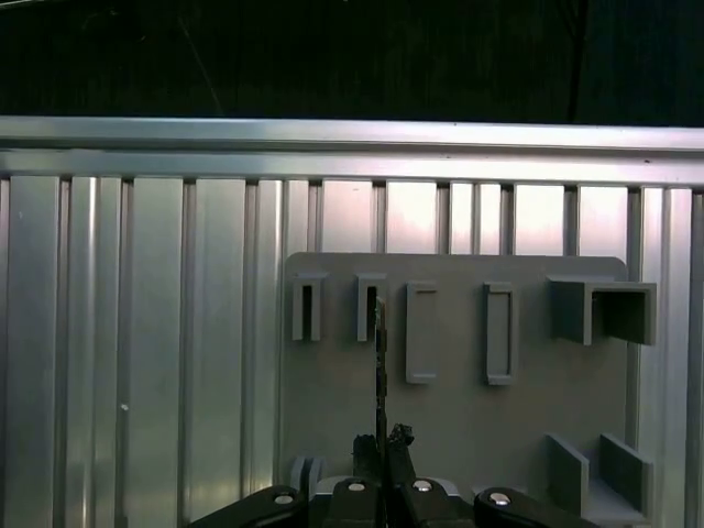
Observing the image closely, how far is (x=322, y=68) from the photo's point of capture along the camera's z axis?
1064 mm

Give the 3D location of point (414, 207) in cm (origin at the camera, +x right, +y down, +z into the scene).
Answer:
(3.9, -3.8, 26.8)

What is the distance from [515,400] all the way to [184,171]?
0.246m

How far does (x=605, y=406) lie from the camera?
10.31 inches

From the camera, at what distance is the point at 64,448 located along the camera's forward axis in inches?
10.73

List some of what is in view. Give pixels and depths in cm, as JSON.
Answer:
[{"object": "bench", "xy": [144, 330], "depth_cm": 26.9}, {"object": "grey holder plate", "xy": [462, 429], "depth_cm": 26.2}]

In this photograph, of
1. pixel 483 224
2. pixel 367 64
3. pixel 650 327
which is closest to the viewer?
pixel 650 327

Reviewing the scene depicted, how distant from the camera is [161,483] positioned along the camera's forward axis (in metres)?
0.271

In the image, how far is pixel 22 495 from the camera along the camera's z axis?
10.70 inches

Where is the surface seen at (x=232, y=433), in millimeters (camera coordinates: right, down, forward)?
(-73, 102, 270)

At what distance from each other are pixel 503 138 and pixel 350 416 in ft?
0.635

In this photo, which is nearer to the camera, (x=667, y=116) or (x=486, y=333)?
(x=486, y=333)

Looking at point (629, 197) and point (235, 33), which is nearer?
point (629, 197)

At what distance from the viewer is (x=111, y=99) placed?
106.6cm

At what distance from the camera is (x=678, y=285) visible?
26.8 cm

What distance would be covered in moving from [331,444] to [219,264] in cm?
13.0

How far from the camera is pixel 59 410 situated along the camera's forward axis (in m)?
0.272

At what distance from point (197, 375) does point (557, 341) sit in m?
0.221
